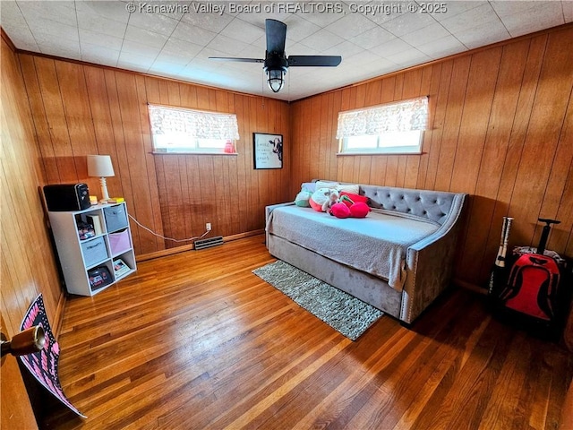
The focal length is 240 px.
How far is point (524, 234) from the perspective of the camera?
7.22 feet

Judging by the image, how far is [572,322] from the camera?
173 cm

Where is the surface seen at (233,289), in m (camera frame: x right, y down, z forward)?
(-0.56, 0.79, 2.54)

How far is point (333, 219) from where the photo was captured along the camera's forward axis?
105 inches

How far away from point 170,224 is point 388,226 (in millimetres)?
2836

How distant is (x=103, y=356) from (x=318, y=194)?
2594 millimetres

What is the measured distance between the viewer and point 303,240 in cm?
279

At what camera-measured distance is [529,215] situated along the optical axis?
2.16 metres

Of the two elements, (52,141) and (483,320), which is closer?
(483,320)

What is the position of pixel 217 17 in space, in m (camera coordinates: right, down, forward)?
(-0.50, -1.44, 1.76)

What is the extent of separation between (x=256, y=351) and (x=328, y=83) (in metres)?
3.27

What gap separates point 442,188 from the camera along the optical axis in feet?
8.71

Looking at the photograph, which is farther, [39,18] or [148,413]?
[39,18]

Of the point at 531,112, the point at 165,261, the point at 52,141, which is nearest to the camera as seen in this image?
the point at 531,112

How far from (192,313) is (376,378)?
1.56 meters

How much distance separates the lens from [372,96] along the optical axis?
3.12 meters

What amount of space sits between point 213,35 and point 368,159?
2279mm

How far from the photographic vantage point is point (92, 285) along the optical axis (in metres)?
2.47

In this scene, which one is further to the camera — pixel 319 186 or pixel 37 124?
pixel 319 186

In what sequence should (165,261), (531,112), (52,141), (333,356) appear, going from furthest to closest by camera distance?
(165,261) > (52,141) > (531,112) > (333,356)

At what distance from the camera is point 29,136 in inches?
87.0

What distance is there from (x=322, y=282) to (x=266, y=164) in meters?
2.37

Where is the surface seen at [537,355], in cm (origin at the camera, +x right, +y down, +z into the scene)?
(178, 99, 171)
